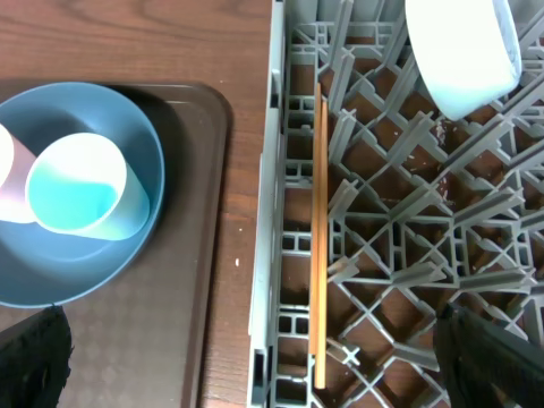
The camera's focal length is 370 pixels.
(1) depth of the point at (133, 150)
Solution: Roughly 33.9 cm.
(2) how much further back is the point at (527, 306) compared to the point at (449, 93)
Solution: Around 5.6 cm, I think.
(3) Taking depth into account, what's the distance between the point at (133, 150) and the point at (7, 196)?
Solution: Estimated: 11.2 cm.
